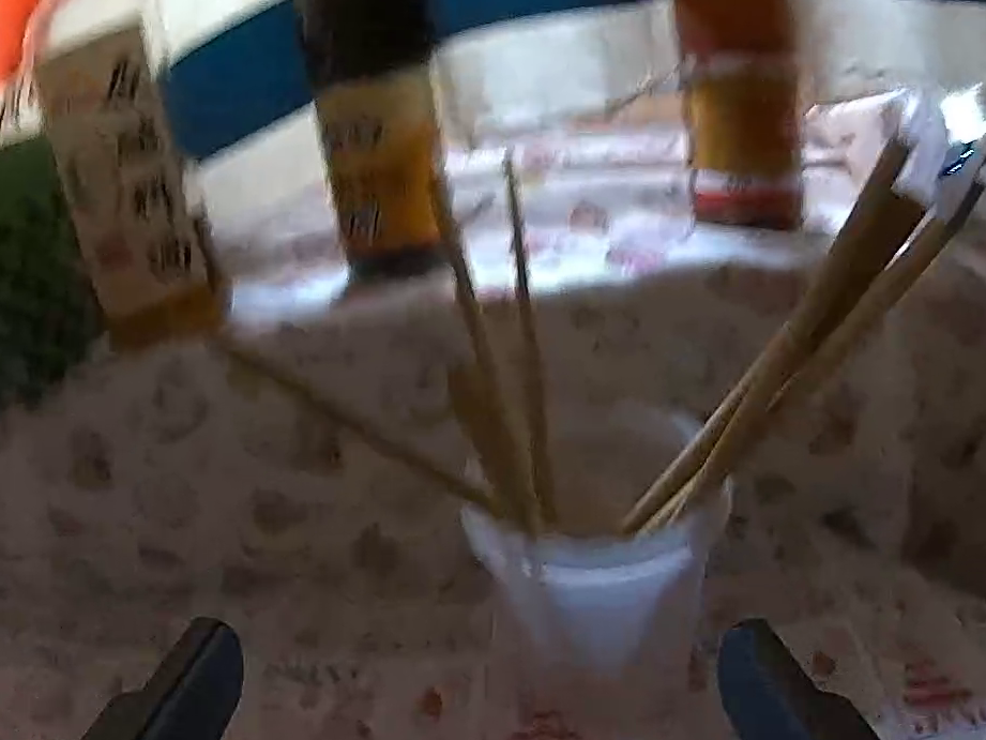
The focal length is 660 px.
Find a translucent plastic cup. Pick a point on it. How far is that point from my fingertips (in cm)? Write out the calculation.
Where the fingertips would meet: pixel (486, 625), depth ≈ 12.9 cm
Translucent plastic cup: pixel (597, 613), depth ≈ 21.1 cm
Forward = object depth - fingertip depth = 21.1 - 12.9 = 8.2 cm
Right of the fingertips ≈ 3.8 cm
Down from the fingertips ≈ 1.9 cm
Total distance = √(forward² + right² + down²) = √(8.2² + 3.8² + 1.9²) = 9.2 cm
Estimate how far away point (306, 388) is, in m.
0.292
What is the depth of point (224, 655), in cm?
10.1
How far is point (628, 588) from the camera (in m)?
0.202
